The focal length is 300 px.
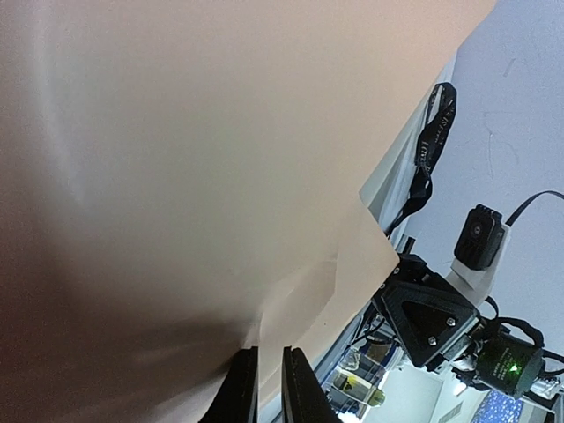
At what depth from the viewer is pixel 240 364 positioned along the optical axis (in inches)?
3.09

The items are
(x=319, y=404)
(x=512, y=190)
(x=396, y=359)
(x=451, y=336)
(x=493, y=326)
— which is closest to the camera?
(x=319, y=404)

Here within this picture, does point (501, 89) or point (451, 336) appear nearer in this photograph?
point (451, 336)

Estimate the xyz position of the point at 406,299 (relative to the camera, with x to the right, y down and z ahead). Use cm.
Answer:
(10.0, 7.0, 20.5)

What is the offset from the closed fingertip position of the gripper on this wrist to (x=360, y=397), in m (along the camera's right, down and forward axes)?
(0.274, 0.557, 0.700)

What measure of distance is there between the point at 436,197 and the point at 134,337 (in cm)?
67.4

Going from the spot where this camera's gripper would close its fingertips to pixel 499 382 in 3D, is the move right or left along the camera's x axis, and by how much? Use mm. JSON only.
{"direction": "right", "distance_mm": 209}

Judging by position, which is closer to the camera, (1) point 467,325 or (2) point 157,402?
(2) point 157,402

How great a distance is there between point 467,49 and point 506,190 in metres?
0.30

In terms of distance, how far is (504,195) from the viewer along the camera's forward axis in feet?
1.67

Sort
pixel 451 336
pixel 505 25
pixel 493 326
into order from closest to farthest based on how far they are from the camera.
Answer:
1. pixel 451 336
2. pixel 493 326
3. pixel 505 25

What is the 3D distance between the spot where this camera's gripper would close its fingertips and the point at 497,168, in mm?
628

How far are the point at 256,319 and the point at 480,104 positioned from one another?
613 mm

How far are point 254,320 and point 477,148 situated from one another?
613mm

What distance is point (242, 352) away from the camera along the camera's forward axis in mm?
86

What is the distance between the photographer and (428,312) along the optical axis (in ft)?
0.66

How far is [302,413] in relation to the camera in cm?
5.7

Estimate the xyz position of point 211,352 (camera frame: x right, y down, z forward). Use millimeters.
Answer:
(-20, 45, 84)

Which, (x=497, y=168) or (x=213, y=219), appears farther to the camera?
(x=497, y=168)

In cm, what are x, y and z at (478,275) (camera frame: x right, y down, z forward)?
(18.3, 6.2, 22.2)

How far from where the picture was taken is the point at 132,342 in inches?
2.41

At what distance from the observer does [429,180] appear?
40.8cm

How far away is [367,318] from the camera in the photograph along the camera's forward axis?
0.52 meters

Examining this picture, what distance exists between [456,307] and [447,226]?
1.621 ft

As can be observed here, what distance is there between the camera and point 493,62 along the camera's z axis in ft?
1.42

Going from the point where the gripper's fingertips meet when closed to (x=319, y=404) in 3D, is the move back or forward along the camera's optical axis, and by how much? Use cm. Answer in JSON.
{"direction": "back", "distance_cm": 3.4}

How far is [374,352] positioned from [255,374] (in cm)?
92.4
